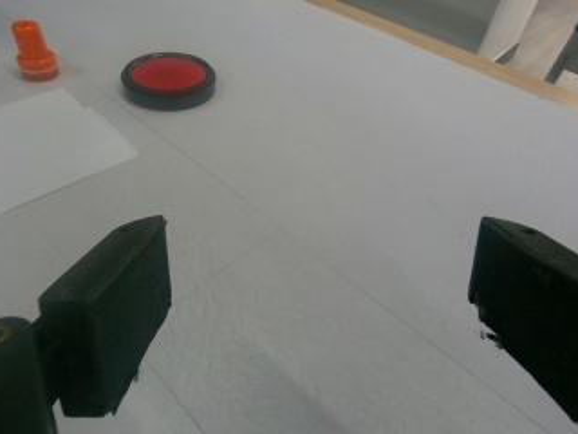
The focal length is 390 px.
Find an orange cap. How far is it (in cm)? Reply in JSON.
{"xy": [37, 58], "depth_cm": 28.3}
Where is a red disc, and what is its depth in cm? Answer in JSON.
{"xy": [161, 73], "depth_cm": 29.5}
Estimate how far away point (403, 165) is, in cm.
26.2
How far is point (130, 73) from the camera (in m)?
0.290
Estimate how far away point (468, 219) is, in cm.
23.0
